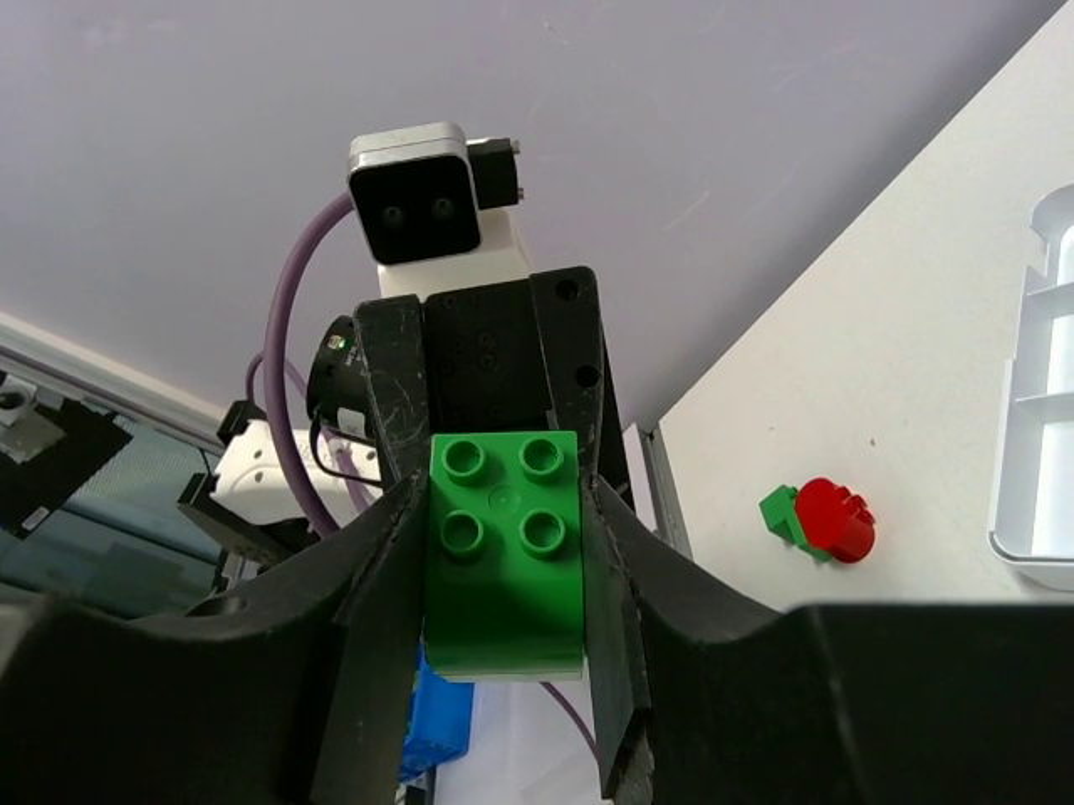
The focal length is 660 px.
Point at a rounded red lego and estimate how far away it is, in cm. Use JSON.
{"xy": [836, 520], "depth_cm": 48.7}
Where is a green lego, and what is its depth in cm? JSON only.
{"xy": [505, 616], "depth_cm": 12.5}
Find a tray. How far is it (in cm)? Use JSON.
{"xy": [1031, 537], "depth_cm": 38.6}
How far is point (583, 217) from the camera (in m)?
0.718
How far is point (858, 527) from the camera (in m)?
0.481
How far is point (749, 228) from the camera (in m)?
0.726
